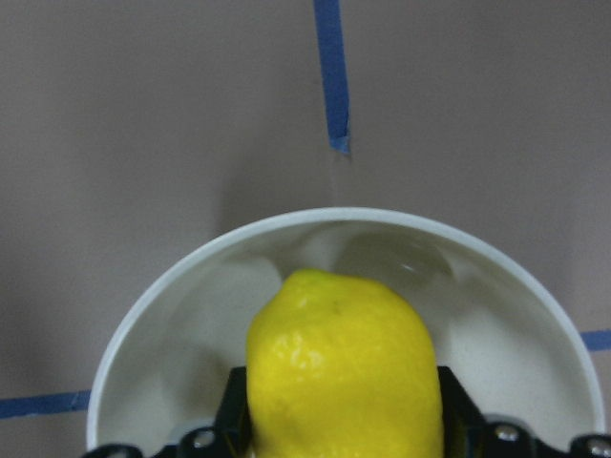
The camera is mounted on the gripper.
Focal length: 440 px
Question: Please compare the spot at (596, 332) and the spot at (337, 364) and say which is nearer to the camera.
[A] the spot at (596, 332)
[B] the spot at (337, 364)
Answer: B

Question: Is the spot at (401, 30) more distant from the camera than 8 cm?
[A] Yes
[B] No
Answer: A

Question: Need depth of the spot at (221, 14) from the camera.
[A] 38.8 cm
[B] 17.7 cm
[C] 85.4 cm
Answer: B

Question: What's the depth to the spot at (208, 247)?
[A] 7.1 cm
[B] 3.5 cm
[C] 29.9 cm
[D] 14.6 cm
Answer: D

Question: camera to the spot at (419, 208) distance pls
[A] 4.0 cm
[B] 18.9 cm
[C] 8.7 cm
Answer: B

